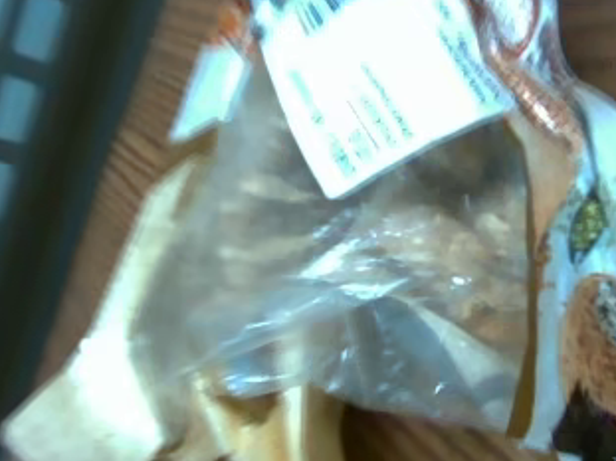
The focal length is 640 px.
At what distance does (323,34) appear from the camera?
12.4cm

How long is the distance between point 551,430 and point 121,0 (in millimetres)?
265

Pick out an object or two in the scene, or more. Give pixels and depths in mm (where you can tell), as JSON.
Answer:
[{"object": "white barcode label", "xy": [371, 40], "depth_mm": 120}, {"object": "bag", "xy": [353, 287]}]

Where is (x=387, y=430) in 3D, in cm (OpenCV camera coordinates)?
(2.1, 5.2, 16.5)

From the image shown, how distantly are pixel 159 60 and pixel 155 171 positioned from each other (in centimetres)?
5.4

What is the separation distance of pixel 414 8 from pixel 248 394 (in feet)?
0.28

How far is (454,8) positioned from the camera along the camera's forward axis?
0.392ft

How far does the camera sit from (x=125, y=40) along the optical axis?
30.5 centimetres

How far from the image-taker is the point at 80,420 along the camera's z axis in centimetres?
20.2

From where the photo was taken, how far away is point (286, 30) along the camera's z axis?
0.428ft

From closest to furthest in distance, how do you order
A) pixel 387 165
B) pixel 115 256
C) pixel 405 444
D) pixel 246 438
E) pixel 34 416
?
pixel 387 165
pixel 246 438
pixel 405 444
pixel 34 416
pixel 115 256

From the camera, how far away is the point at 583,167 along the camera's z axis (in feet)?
0.38

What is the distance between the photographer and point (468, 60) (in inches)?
4.61

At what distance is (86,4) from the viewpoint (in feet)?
0.93

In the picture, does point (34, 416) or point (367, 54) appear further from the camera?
point (34, 416)

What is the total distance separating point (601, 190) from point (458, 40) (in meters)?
0.04

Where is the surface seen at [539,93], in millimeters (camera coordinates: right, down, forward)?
(41, -24, 116)

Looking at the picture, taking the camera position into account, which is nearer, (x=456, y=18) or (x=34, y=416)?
(x=456, y=18)
